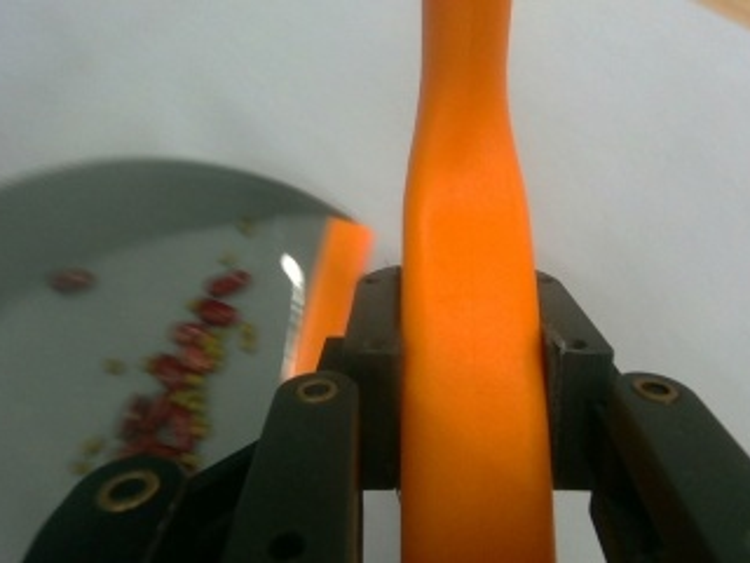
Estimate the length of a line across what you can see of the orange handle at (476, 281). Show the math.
Real span ≈ 2.2 cm
Opposite edges: (404, 281), (533, 281)
Span in pixels = 533 − 404 = 129 px
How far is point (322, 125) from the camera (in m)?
0.227
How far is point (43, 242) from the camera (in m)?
0.193
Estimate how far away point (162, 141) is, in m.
0.228
